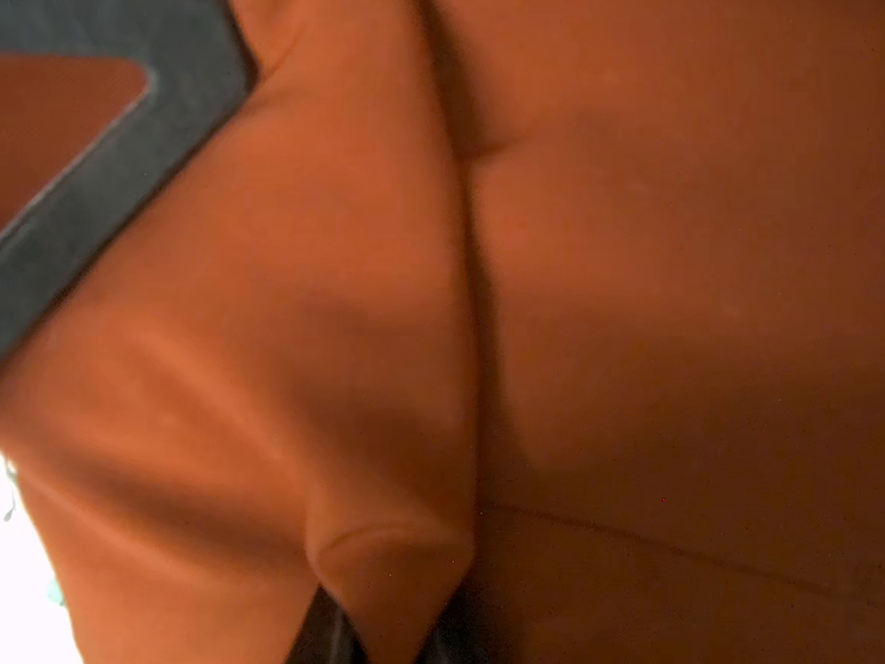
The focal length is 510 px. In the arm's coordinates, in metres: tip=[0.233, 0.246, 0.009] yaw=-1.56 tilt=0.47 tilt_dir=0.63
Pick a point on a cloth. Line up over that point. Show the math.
Cloth: at (632, 294)
Going straight down, the gripper lands at: (403, 593)
Error right in the picture ≈ 0.037 m
Error up in the picture ≈ 0.054 m
Picture right, in the arm's axes = (cos(yaw), sin(yaw)) = (cos(-1.56), sin(-1.56)) = (0.011, -1.000)
Picture up, in the arm's axes = (-sin(yaw), cos(yaw)) = (1.000, 0.011)
Move = error right · picture right + error up · picture up = 0.037 · (0.011, -1.000) + 0.054 · (1.000, 0.011) = (0.054, -0.036) m
Target = tip + move = (0.233, 0.246) + (0.054, -0.036) = (0.287, 0.210) m
Length of the move = √(0.054² + (-0.036)²) = 0.065 m
Already lined up (within 0.02 m)? 0.065 ≥ 0.02, so no
